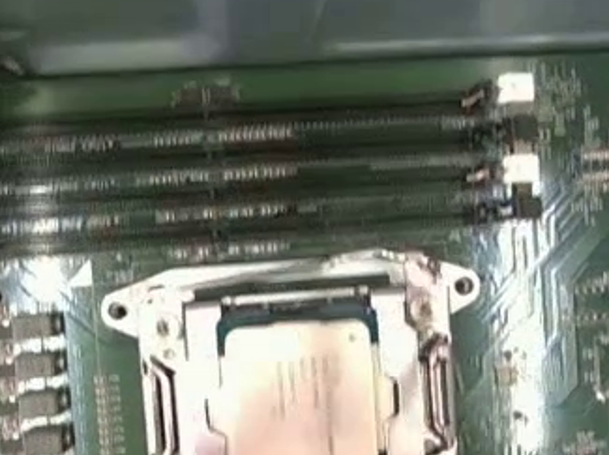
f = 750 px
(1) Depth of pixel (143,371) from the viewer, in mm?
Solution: 192 mm
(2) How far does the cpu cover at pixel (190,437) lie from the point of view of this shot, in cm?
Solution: 19.0 cm
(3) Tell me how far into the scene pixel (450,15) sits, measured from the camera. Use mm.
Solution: 186 mm
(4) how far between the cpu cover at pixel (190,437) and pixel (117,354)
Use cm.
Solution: 3.0 cm
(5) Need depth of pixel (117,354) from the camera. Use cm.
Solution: 19.6 cm
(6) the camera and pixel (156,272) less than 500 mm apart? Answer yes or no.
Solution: yes
